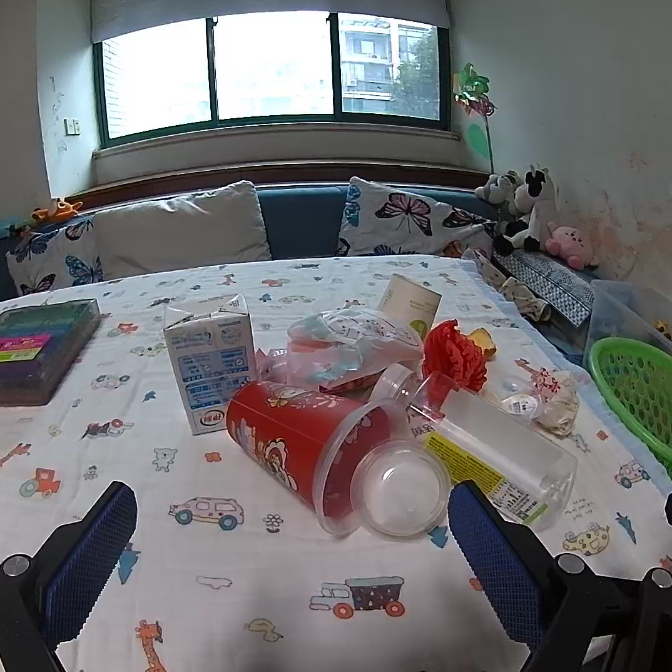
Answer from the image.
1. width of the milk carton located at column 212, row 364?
6 cm
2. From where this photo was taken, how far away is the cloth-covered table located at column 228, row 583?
21 cm
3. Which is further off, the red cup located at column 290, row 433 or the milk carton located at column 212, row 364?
the milk carton
